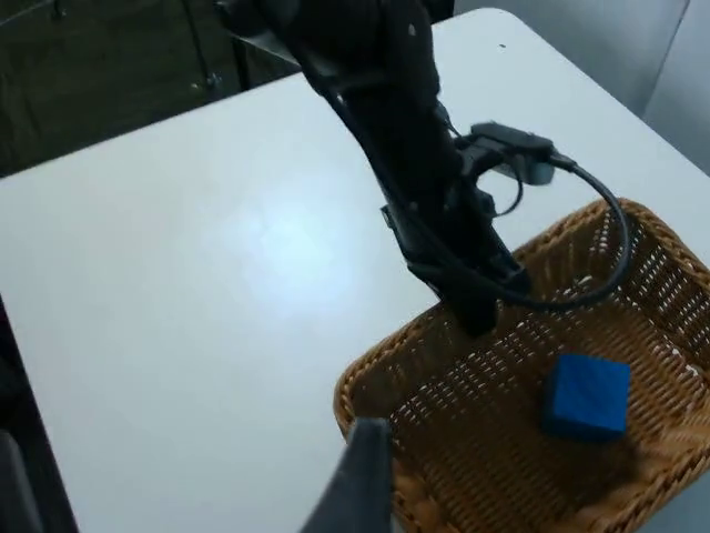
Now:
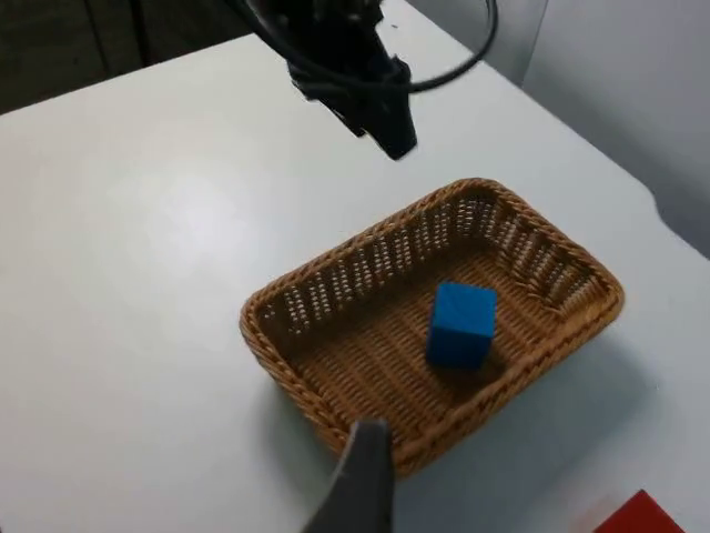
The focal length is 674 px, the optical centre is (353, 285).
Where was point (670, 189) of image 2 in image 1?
out of view
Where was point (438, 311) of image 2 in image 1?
[559, 394]
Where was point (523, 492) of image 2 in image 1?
out of view
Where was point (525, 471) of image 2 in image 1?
out of view
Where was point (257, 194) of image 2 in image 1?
[359, 232]
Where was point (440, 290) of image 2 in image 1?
[559, 365]
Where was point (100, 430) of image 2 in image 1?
[190, 490]
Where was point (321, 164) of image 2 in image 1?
hidden
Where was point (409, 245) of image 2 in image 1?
hidden
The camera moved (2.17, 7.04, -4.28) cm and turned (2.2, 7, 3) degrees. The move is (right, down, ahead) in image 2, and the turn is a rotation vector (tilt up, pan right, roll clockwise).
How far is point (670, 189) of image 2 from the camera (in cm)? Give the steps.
Match in image 1: out of view, so can't triangulate
Depth ~ 79.4 cm
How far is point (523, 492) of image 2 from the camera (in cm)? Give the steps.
Match in image 1: out of view, so can't triangulate
Depth ~ 53.7 cm
